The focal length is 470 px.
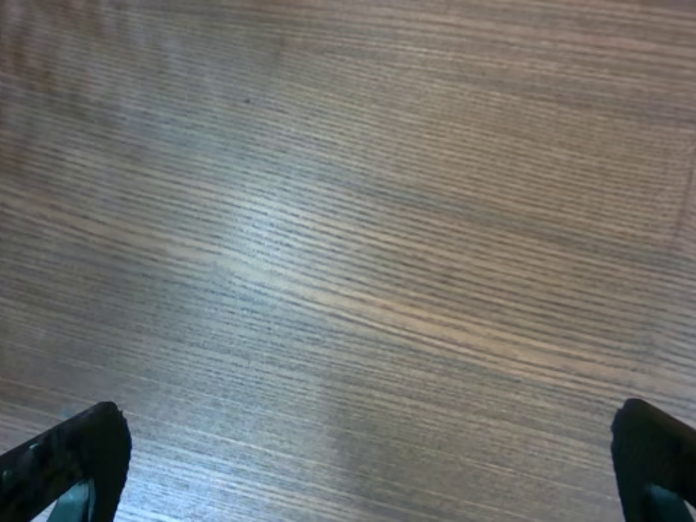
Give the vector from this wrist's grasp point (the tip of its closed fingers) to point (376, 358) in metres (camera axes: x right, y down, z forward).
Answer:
(0.007, 0.003, 0.082)

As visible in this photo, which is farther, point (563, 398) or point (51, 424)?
point (51, 424)

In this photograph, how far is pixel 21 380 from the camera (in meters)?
0.199

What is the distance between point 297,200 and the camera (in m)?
0.185

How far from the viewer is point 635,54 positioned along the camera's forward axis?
0.553ft

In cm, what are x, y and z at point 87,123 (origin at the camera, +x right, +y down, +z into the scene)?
(-10.8, -5.7, 20.0)

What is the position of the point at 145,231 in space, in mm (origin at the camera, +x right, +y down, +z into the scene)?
(-81, -12, 194)

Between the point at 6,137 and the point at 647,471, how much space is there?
251 millimetres

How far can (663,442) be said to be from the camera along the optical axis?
0.251ft

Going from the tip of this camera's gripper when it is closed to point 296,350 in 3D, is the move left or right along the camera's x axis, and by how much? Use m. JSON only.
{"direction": "left", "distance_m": 0.024}

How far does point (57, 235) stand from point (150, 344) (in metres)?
0.061

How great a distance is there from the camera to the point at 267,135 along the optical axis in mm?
188

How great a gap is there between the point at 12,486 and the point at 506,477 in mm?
152

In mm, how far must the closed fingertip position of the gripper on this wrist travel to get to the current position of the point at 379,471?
91

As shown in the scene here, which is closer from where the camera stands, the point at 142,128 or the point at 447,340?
the point at 447,340

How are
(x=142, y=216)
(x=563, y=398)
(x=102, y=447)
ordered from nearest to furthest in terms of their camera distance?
(x=102, y=447) < (x=563, y=398) < (x=142, y=216)

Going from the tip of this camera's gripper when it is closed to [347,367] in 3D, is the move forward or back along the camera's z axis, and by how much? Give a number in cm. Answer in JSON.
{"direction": "forward", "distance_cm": 8.3}

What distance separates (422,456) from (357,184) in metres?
0.105

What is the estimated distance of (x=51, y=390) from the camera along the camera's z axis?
19.6cm

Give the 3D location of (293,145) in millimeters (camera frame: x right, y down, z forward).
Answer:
(-21, -45, 186)

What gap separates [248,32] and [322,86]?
0.039 meters

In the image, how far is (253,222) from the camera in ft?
0.613

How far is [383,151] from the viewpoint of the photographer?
0.594ft

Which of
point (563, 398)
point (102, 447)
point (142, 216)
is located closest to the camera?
point (102, 447)

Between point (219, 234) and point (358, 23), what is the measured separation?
0.100 m

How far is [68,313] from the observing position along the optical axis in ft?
0.646

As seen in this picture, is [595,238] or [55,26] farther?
[55,26]
